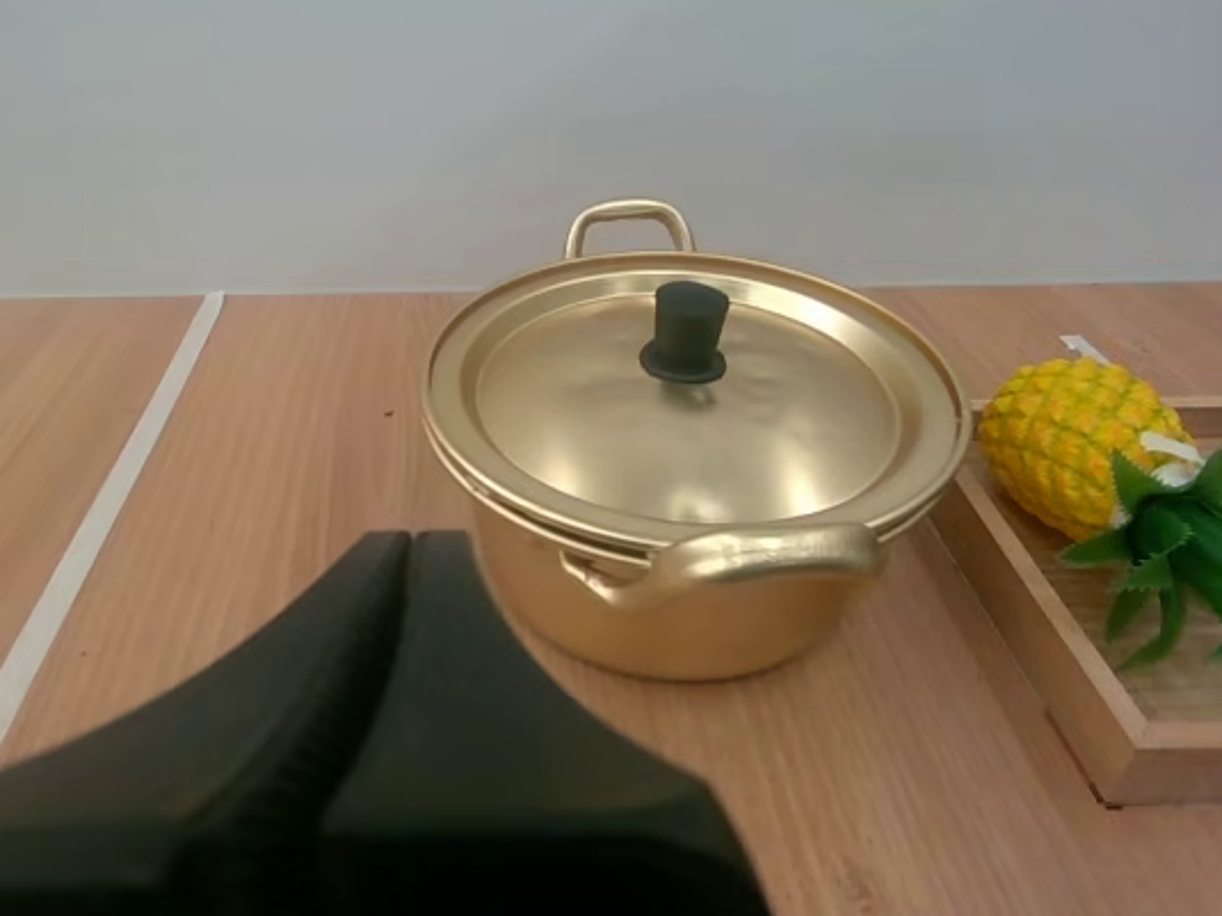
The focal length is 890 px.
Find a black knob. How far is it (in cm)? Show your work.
Pixel: (681, 355)
Edge pixels: (681, 382), (688, 282)
Apparent size = sqrt((688 - 681)^2 + (382 - 282)^2) = 100 px
Actual size: about 3.2 cm
Distance = focal length * actual size / apparent size = 890 * 3.2 / 100 = 28.5 cm
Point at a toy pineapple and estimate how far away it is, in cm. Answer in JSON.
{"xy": [1079, 437], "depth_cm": 28.8}
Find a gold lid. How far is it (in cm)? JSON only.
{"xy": [834, 419], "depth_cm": 27.0}
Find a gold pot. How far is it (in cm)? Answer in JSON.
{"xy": [693, 442], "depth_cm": 25.8}
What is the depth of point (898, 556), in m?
0.32
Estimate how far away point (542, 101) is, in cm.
44.3
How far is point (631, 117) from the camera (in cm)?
44.8
